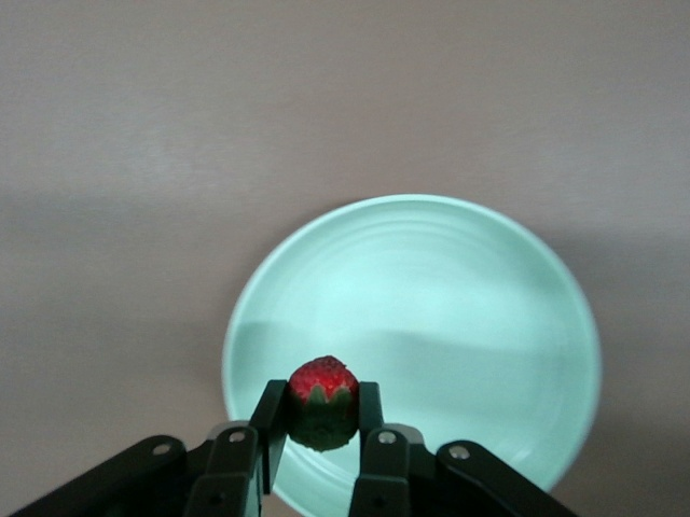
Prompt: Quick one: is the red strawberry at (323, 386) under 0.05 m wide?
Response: Yes.

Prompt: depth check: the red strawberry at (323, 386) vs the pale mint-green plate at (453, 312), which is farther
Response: pale mint-green plate

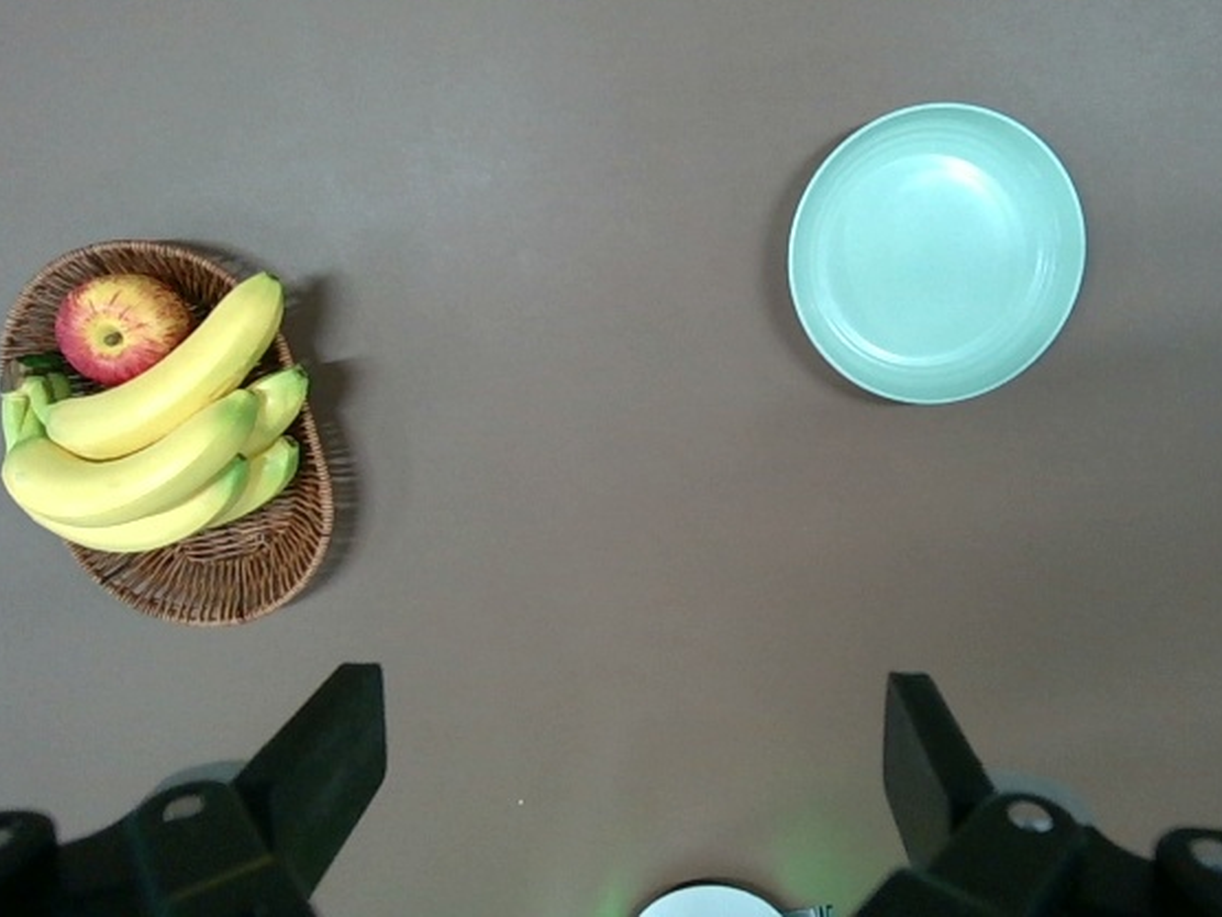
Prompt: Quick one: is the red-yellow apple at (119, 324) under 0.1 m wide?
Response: Yes.

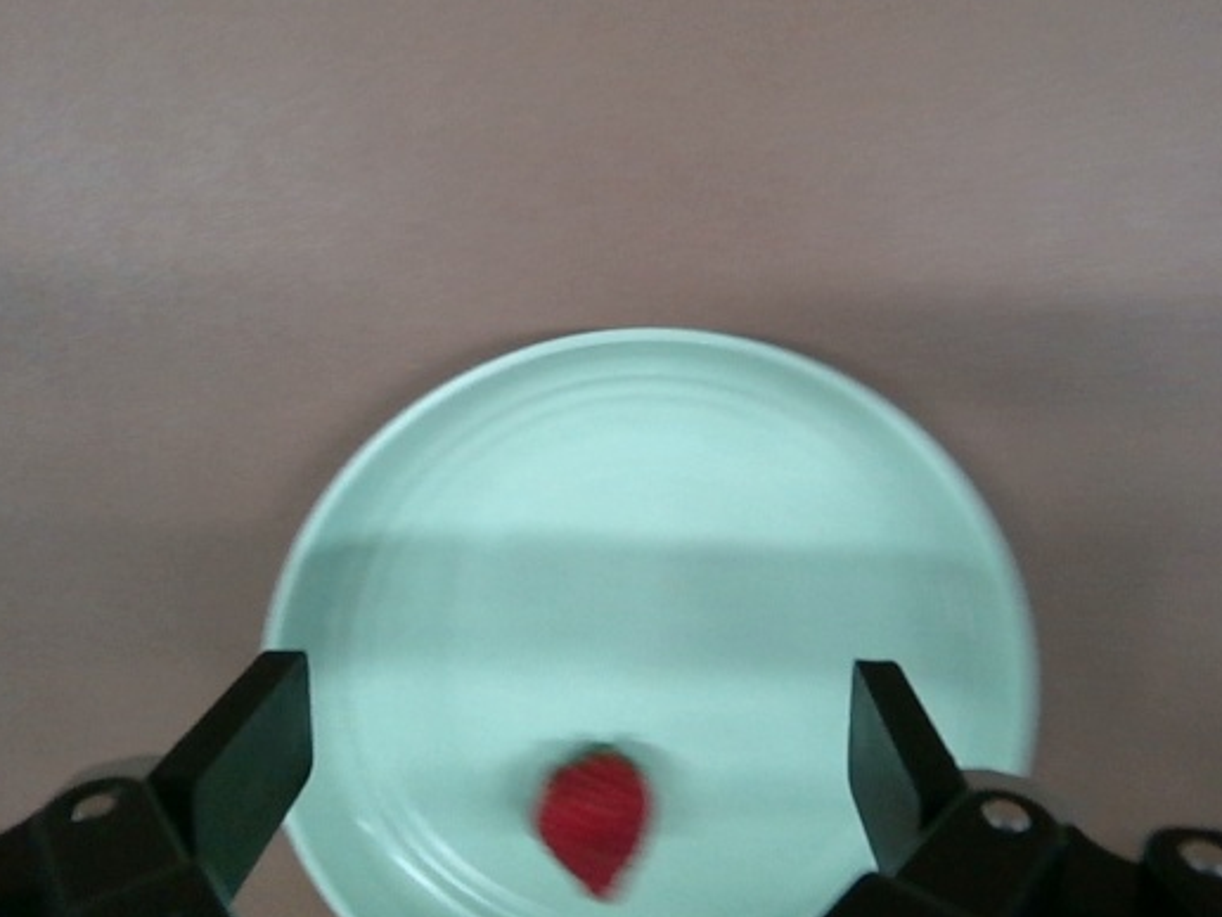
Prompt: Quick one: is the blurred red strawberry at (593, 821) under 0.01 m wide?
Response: No.

